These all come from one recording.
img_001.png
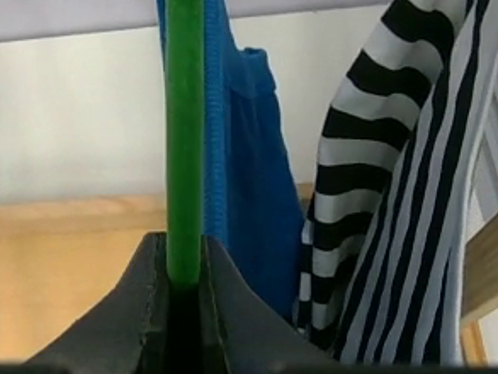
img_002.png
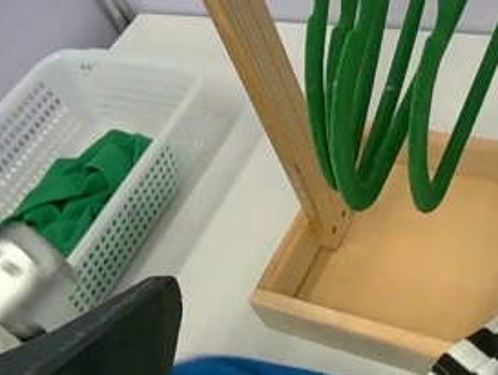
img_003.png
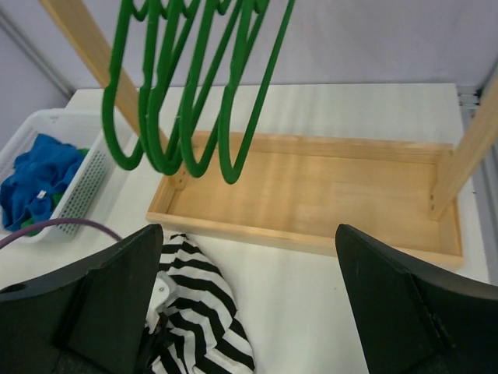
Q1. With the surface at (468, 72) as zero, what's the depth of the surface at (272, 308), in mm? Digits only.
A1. -158

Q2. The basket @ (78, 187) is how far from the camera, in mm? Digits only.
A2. 655

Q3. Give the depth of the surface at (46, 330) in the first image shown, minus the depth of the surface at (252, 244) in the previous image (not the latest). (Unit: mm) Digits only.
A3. -188

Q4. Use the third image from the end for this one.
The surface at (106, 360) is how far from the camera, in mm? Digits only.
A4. 78

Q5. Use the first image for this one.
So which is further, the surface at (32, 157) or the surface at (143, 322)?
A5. surface at (32, 157)

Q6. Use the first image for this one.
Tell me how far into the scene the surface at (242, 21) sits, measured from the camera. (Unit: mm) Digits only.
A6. 737

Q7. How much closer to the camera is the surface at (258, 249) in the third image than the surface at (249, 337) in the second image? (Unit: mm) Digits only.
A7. 115

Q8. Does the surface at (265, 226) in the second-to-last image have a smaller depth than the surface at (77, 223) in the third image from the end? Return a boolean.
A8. False

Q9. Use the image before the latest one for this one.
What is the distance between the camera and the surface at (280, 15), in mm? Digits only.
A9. 1024

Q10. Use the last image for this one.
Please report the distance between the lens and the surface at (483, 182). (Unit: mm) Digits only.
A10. 589

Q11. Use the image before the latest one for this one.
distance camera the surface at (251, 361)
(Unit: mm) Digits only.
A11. 652

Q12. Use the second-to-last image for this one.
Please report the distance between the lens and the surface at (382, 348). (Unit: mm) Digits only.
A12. 608

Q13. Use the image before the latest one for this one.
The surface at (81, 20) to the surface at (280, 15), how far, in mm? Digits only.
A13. 316

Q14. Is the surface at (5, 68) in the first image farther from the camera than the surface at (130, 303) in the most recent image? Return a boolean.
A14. True

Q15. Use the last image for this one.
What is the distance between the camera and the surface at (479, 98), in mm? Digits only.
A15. 701

